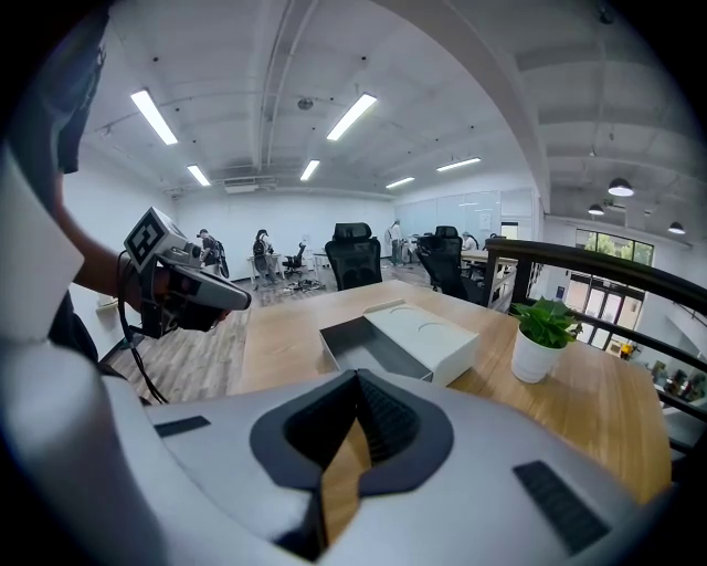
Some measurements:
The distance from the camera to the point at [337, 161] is 14.7 ft.
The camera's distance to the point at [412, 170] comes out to 16.5 ft.
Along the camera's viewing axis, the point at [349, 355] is 1.3 ft out.
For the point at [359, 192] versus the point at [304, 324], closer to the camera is the point at [304, 324].
